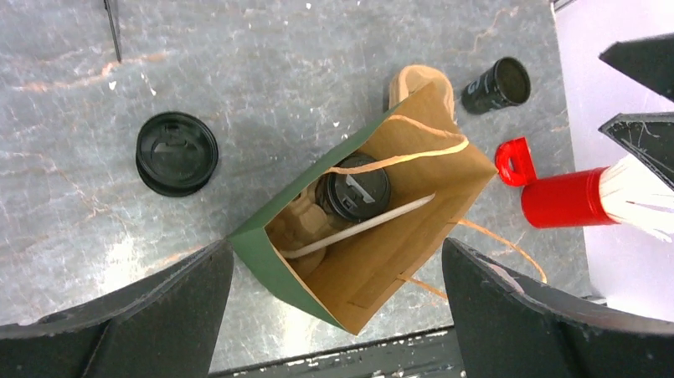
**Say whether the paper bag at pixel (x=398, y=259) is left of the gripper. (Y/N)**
N

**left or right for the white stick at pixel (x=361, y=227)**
right

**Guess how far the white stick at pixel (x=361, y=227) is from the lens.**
45.7 cm

